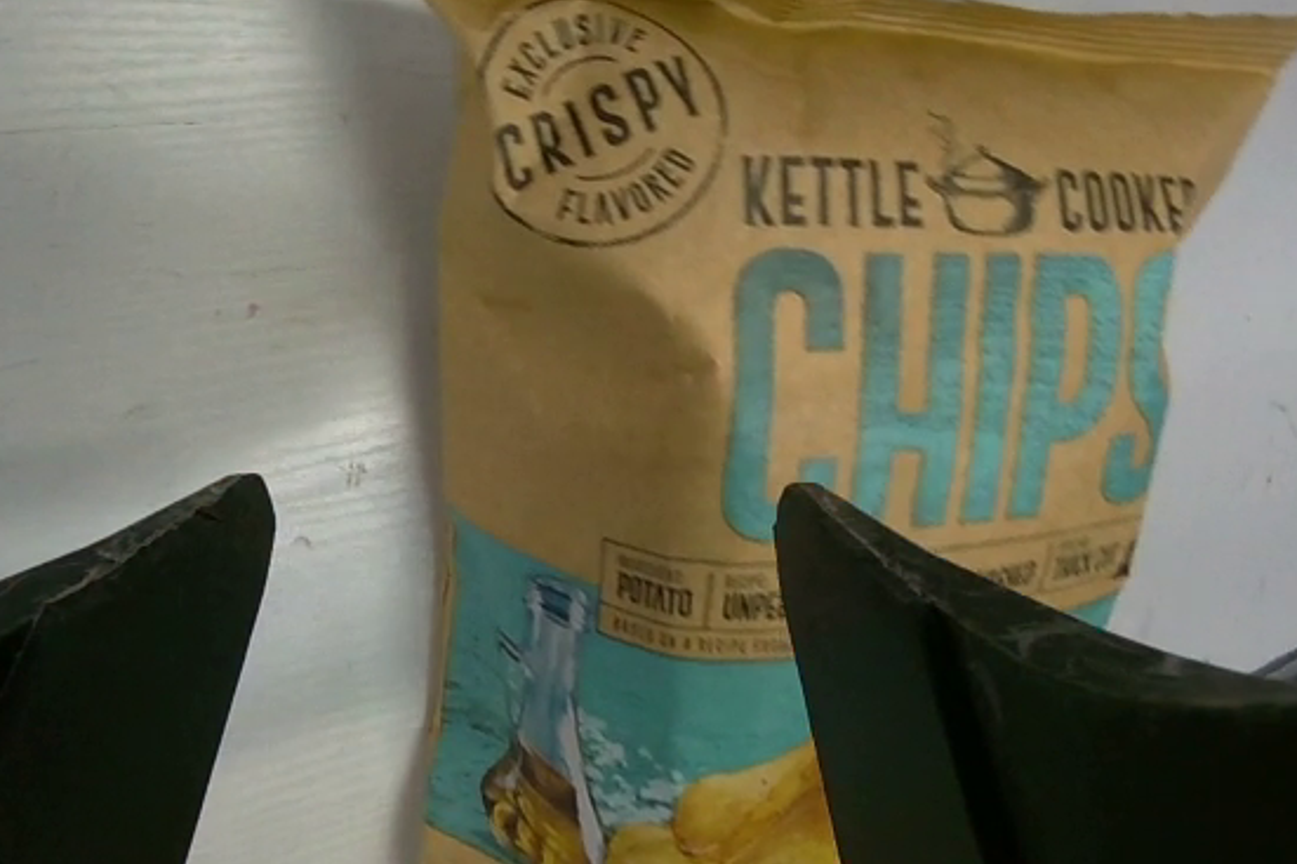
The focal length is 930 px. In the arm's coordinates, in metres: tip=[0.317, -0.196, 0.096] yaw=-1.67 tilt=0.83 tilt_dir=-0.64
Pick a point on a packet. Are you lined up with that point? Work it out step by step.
Packet: at (839, 236)
Going straight down, the gripper lands at: (368, 413)
Offset right in the image ≈ 0.061 m
Offset up in the image ≈ 0.041 m
Image right, in the arm's axes = (cos(yaw), sin(yaw)) = (cos(-1.67), sin(-1.67)) = (-0.099, -0.995)
Image up, in the arm's axes = (-sin(yaw), cos(yaw)) = (0.995, -0.099)
Move = offset right · image right + offset up · image up = 0.061 · (-0.099, -0.995) + 0.041 · (0.995, -0.099) = (0.035, -0.065) m
New position = tip + move = (0.317, -0.196) + (0.035, -0.065) = (0.352, -0.261) m
Length of the move = √(0.035² + (-0.065)²) = 0.074 m
Lined up (within 0.02 m)? 0.074 ≥ 0.02, so no
